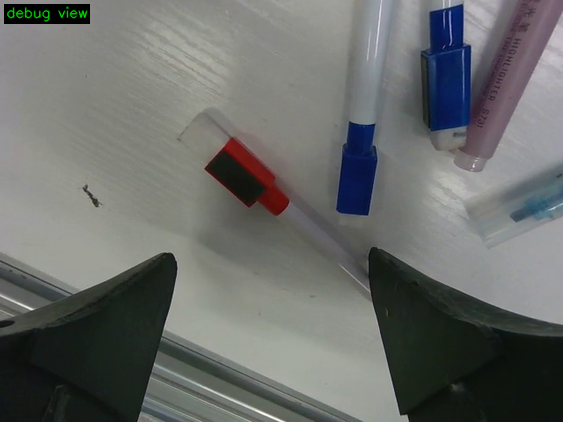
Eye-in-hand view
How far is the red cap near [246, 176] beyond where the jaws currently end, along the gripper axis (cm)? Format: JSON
{"result_cm": 1.3}
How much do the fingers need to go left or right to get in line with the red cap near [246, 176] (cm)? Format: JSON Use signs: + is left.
{"left_cm": 0.8}
